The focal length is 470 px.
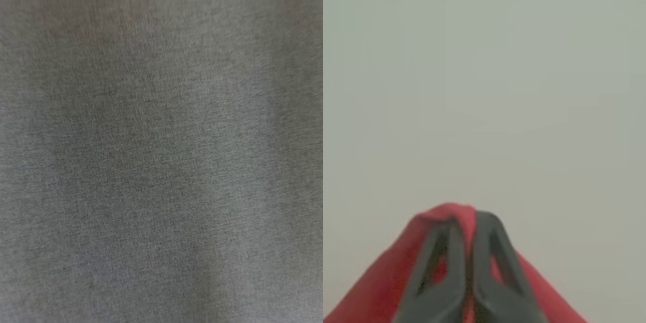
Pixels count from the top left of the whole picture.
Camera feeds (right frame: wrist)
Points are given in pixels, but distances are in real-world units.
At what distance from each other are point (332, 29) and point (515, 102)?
0.12 meters

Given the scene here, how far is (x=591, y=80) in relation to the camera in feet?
1.08

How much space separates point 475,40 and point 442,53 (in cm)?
2.3

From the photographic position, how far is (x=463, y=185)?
267 millimetres

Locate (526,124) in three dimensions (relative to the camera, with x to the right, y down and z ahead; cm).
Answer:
(2.7, -2.3, 30.5)

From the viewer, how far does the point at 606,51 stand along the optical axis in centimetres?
33.1

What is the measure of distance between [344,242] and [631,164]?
0.23 metres

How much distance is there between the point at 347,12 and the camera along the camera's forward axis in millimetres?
236

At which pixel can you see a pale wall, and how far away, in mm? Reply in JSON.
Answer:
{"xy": [447, 22], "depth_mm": 265}

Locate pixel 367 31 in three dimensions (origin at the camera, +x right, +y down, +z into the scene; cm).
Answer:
(-6.0, -6.7, 24.1)

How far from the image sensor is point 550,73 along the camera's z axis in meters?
0.31

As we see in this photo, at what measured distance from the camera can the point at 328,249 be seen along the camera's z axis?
239 mm

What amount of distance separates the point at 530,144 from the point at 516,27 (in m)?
0.07

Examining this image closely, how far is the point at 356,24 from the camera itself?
9.35 inches

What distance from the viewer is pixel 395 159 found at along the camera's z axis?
253 millimetres
